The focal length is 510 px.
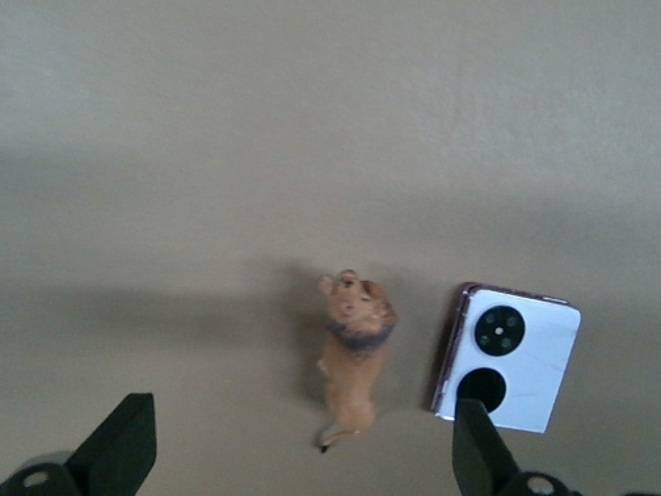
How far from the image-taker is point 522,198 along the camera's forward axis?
0.302 m

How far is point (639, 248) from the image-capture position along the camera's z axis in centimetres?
31.6

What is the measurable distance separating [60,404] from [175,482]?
0.082 meters

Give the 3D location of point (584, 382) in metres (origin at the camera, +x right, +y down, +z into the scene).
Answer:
(0.166, 0.088, 0.330)

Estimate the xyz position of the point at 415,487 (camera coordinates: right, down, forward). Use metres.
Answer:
(0.055, 0.155, 0.332)

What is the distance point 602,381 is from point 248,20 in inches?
12.26

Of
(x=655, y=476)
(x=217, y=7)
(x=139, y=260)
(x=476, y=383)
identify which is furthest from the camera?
(x=655, y=476)

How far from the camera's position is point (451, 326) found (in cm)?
31.3

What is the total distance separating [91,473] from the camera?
0.383ft

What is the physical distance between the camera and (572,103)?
293 mm

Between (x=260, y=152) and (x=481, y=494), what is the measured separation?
20.8cm

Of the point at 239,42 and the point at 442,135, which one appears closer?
the point at 239,42

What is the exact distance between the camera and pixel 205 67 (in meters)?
0.269

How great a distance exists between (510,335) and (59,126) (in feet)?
0.915

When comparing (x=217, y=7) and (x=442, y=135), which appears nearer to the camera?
(x=217, y=7)

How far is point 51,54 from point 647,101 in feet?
1.103

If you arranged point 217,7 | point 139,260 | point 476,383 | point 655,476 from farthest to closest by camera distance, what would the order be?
1. point 655,476
2. point 476,383
3. point 139,260
4. point 217,7

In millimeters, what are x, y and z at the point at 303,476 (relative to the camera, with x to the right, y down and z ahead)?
(-17, 144, 321)

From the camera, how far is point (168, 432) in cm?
30.6

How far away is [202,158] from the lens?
27.8 cm

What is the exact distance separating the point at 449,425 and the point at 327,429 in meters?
0.078

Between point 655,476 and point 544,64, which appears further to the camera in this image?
point 655,476

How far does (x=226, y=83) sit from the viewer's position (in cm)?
27.1
